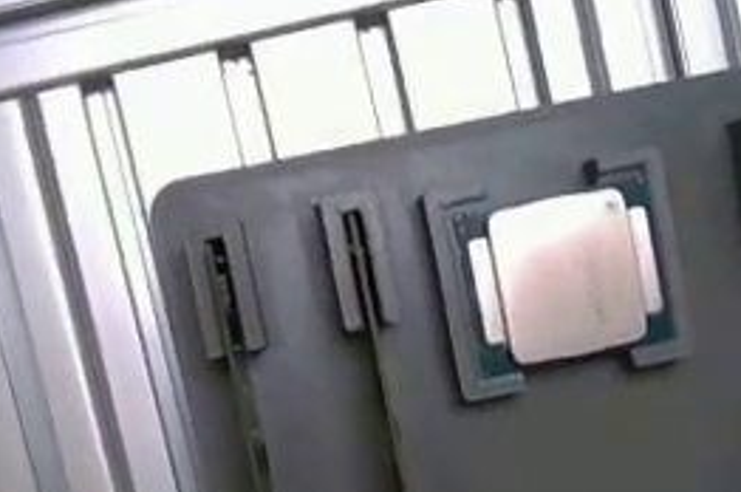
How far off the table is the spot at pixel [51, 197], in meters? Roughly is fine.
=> It's 0.00 metres up.
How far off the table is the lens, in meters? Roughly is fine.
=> The camera is at 0.32 metres.
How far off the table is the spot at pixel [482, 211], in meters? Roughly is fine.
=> Its height is 0.02 metres.
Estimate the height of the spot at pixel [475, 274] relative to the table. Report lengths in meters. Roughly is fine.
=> It's 0.02 metres up.
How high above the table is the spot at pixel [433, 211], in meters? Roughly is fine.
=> It's 0.02 metres up.
